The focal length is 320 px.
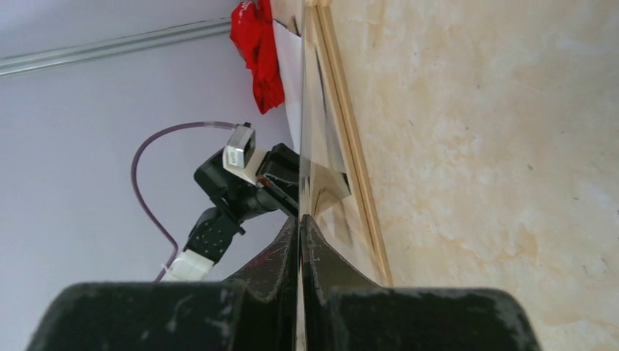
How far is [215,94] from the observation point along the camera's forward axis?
33.01 inches

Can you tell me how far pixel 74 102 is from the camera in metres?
0.771

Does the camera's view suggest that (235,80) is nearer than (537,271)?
No

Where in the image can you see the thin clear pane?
[314,124]

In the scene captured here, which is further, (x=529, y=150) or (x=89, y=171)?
(x=89, y=171)

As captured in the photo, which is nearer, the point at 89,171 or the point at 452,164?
the point at 452,164

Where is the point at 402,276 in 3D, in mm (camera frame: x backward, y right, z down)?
(-378, 111, 118)

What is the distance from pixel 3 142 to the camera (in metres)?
0.744

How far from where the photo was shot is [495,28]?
0.535ft

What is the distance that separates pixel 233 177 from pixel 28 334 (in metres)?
0.769

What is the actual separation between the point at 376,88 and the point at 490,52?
0.146 metres

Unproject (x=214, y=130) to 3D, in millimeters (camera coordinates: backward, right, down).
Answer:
(-844, -256, -126)

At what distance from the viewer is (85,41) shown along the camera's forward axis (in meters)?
0.744

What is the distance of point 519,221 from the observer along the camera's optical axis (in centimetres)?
18.3

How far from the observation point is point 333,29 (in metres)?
0.370

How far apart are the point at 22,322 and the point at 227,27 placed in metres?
0.899

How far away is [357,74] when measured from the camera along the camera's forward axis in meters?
0.344

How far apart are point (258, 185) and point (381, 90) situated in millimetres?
206
